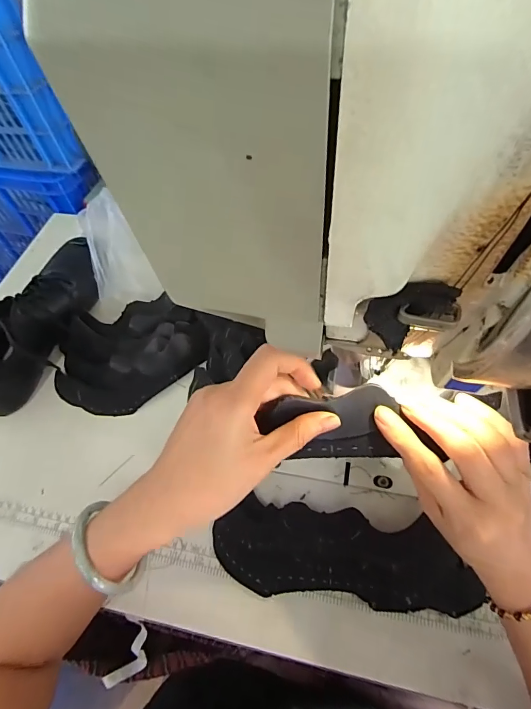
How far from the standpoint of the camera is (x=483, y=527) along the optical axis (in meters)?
0.22

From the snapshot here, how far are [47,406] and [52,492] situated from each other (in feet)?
0.35

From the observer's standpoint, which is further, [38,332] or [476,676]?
[38,332]

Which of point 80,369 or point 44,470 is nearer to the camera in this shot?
point 44,470

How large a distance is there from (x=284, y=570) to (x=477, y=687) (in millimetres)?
179

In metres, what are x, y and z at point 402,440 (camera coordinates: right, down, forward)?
(0.082, 0.052, 0.240)

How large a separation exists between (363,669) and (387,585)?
70mm

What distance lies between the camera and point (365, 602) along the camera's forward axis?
36.2 centimetres

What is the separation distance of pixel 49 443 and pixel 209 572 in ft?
0.80

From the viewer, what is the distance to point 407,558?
1.161 feet

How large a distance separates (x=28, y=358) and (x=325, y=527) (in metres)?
0.40

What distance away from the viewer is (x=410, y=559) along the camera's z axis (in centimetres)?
35.3

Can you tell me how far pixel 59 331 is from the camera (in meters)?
0.52

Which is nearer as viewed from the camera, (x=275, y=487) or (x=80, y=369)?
(x=275, y=487)

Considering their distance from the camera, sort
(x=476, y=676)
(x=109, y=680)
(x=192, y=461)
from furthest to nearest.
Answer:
1. (x=109, y=680)
2. (x=476, y=676)
3. (x=192, y=461)

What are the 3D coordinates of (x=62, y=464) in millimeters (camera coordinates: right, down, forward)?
(-235, 127, 462)

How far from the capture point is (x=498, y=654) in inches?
13.23

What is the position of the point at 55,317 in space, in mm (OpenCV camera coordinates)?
(-267, -47, 508)

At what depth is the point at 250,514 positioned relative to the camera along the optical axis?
396 millimetres

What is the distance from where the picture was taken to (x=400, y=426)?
243mm

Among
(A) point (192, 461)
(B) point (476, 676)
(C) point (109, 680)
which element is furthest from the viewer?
(C) point (109, 680)

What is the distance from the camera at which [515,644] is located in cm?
27.8

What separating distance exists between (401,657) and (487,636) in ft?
0.25
